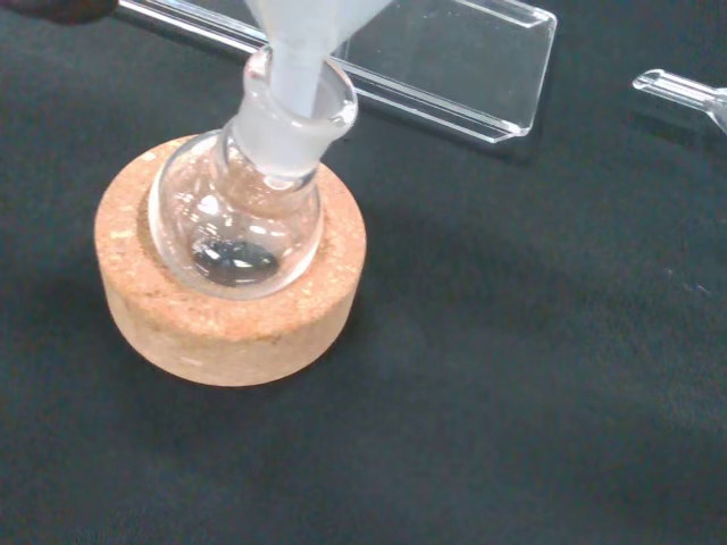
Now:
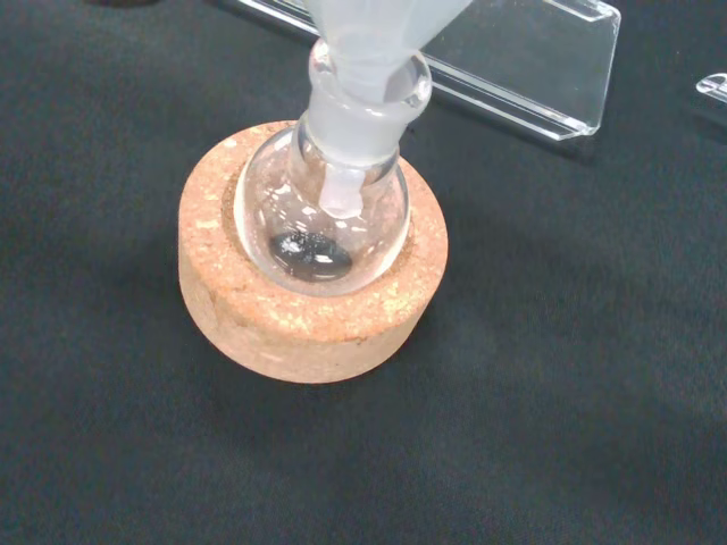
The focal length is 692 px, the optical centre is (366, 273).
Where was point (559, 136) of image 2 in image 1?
[493, 139]
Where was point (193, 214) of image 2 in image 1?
[108, 225]
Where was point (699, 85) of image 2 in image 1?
[635, 82]
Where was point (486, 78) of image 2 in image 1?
[420, 87]
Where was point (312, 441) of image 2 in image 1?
[237, 442]
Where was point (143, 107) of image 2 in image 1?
[77, 129]
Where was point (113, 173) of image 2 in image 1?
[44, 193]
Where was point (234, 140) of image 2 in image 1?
[153, 153]
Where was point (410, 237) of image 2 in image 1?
[327, 239]
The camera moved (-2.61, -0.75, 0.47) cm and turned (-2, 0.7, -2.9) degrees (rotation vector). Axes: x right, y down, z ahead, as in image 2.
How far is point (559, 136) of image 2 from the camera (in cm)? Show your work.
In image 1: (493, 139)
Lens distortion: small
With the camera's turn undone = (493, 139) rotated by (2, -0.7, 2.9) degrees = (492, 121)
Parallax in x = 492 - 559 = -67 px
Pixels from centre = 492 - 366 = 126 px
Depth = (focal length * move right - pixels from centre * move ahead) / parallax = (692 * (-2.61) - 126 * 0.47) / (-67) = (-1806.12 - 59.22) / (-67) = -1865.34 / (-67) = 27.8 cm
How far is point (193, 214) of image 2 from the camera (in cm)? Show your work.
In image 1: (108, 225)
Lens distortion: small
With the camera's turn undone = (108, 225) rotated by (2, -0.7, 2.9) degrees = (101, 187)
Parallax in x = 101 - 193 = -92 px
Pixels from centre = 101 - 366 = -265 px
Depth = (focal length * move right - pixels from centre * move ahead) / parallax = (692 * (-2.61) - (-265) * 0.47) / (-92) = (-1806.12 - (-124.55)) / (-92) = -1681.57 / (-92) = 18.3 cm
